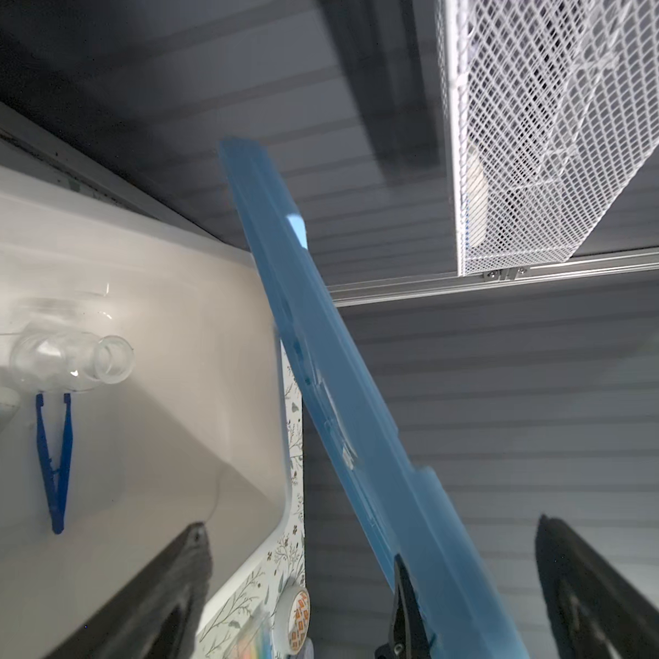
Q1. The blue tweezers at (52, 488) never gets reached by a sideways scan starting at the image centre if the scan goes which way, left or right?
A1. Right.

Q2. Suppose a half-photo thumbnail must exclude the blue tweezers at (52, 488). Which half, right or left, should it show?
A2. Right.

